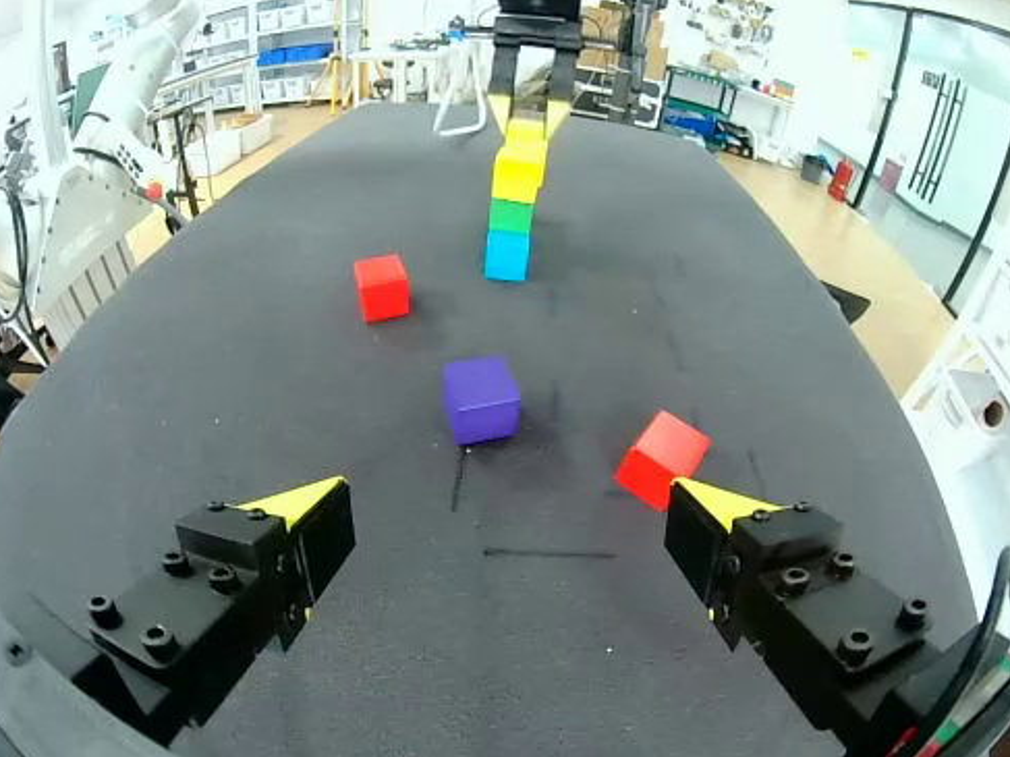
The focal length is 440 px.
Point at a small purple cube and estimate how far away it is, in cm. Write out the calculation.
Pixel: (482, 397)
Edges: (475, 360), (489, 440)
Span in the image = sqrt((489 - 475)**2 + (440 - 360)**2) = 81 px
Real span ~ 3.9 cm
Distance from the camera = focal length * real span / span in the image = 440 * 3.9 / 81 = 21.2 cm
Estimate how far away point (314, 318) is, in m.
0.266
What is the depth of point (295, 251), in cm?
32.4
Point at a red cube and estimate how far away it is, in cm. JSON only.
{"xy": [670, 449], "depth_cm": 18.3}
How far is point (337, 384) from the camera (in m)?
0.227
